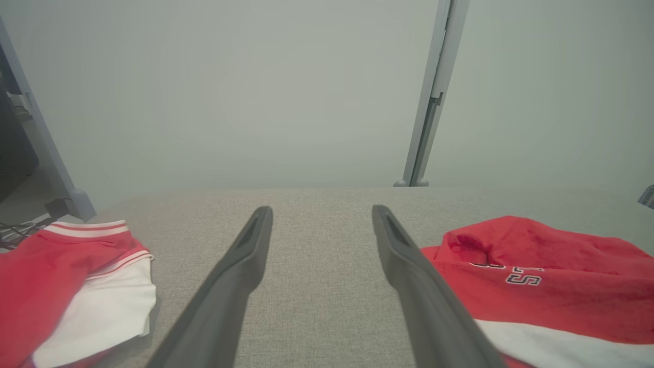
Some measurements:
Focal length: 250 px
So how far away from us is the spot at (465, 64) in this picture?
The spot at (465, 64) sits about 63.0 cm away.
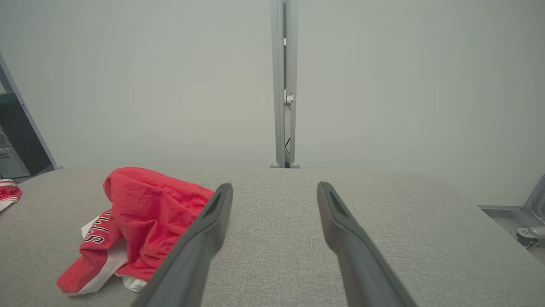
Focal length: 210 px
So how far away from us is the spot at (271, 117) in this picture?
The spot at (271, 117) sits about 71.7 cm away.
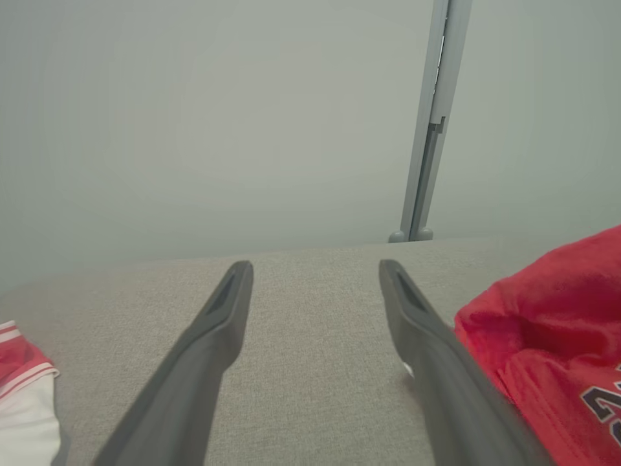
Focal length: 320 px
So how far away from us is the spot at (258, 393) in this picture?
The spot at (258, 393) sits about 23.5 cm away.
